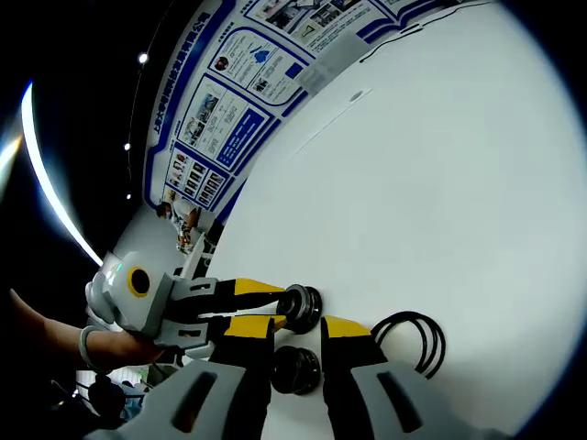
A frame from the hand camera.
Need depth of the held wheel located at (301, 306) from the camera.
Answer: roughly 14.5 centimeters
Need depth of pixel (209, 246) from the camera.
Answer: roughly 215.3 centimeters
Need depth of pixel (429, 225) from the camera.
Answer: roughly 11.0 centimeters
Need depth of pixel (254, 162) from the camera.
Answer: roughly 258.2 centimeters
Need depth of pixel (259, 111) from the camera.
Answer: roughly 196.8 centimeters
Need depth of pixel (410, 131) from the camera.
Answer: roughly 16.6 centimeters
